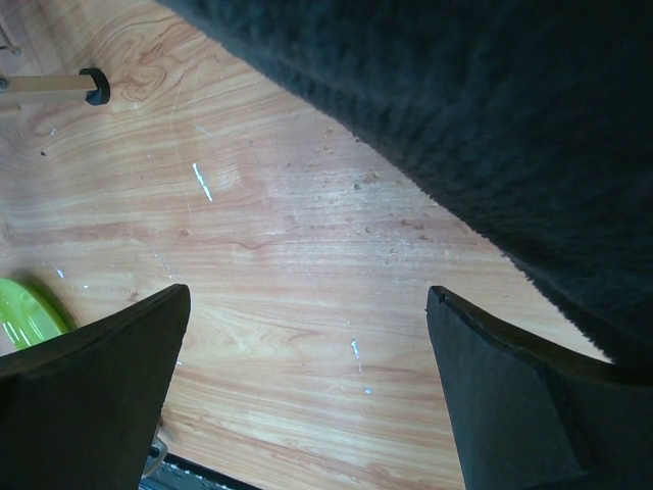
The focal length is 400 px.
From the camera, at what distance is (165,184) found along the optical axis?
0.27 meters

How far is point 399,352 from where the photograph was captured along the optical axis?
9.12 inches

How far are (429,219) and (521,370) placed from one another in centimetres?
11.9

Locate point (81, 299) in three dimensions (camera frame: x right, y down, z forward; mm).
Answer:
(-248, 59, 403)

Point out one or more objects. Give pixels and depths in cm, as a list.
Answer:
- lime-green plate (26, 310): 47.0 cm

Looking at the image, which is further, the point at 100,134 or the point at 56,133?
the point at 56,133

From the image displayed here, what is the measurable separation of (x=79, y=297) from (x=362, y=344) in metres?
0.32

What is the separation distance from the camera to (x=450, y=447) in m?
0.24

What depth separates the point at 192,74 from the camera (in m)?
0.23

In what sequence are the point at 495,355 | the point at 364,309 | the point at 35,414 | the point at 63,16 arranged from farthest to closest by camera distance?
1. the point at 63,16
2. the point at 364,309
3. the point at 495,355
4. the point at 35,414

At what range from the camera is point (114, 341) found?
0.315 ft

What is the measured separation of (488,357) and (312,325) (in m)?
0.17

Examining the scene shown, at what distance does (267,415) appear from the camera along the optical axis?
322mm

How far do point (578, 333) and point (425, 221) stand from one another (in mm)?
84

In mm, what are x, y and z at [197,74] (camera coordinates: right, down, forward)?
(-71, -95, 223)

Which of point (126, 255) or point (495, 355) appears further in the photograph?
point (126, 255)

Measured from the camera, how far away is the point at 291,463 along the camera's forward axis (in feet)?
1.09

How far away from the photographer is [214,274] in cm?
28.4
